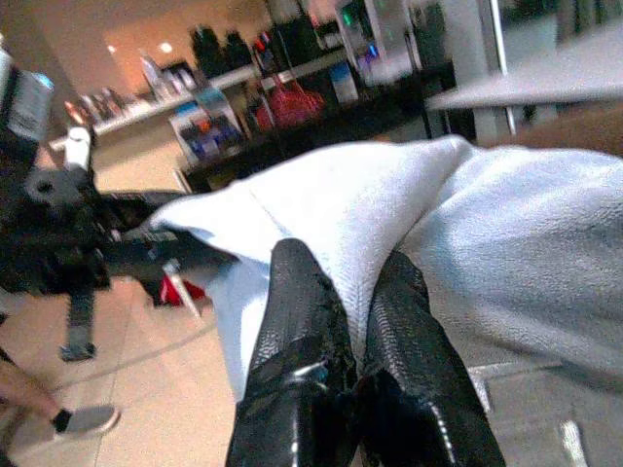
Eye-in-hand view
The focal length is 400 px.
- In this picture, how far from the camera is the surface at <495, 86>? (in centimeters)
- Estimated at 93.0 cm.
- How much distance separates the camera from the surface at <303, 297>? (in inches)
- 2.6 in from the camera.
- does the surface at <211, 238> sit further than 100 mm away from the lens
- Yes.
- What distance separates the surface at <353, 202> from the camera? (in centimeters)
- That's 8.7 cm.
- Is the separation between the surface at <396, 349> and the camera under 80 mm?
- Yes.
